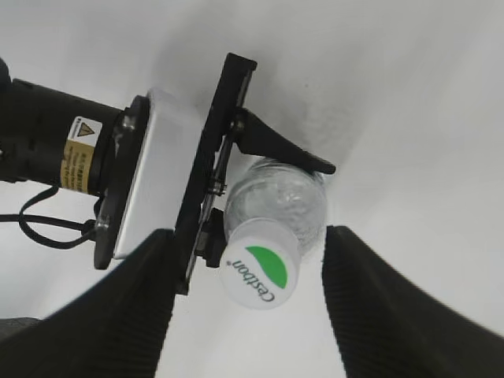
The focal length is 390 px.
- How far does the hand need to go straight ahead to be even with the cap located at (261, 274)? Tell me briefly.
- Something like 26 millimeters.
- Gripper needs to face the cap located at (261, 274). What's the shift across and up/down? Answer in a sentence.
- Adjust 5 millimeters right and 28 millimeters down.
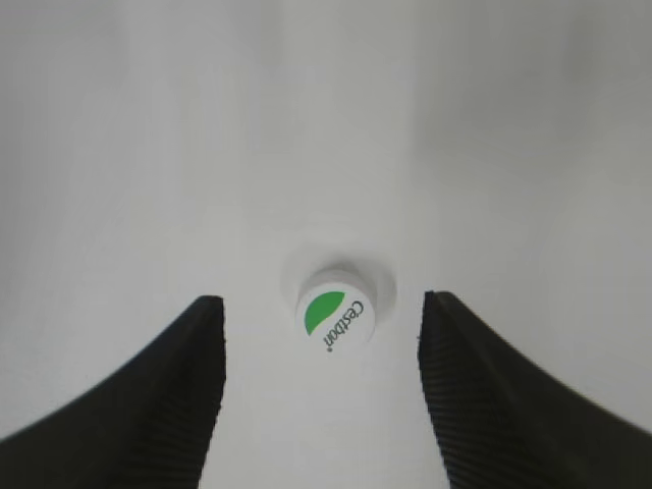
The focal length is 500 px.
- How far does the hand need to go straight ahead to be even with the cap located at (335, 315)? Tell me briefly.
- Something like 69 millimeters.
